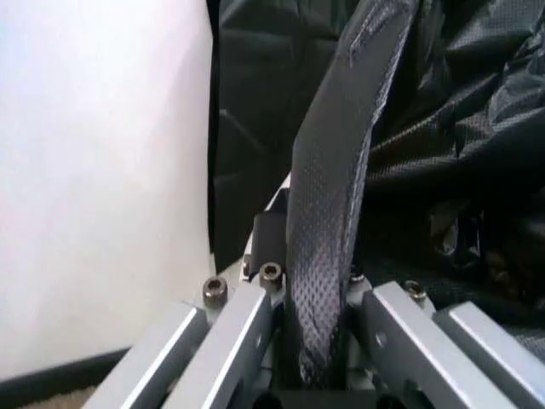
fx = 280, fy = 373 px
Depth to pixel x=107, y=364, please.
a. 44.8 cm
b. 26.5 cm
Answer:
a
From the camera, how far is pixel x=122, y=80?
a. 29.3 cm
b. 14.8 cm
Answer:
a
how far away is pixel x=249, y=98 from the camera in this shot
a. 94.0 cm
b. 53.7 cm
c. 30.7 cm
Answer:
c
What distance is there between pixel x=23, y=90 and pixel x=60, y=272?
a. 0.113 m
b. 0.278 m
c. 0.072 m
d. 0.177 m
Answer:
d
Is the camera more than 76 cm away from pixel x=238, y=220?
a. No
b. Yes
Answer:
a
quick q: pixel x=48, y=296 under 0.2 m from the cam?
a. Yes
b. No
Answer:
b
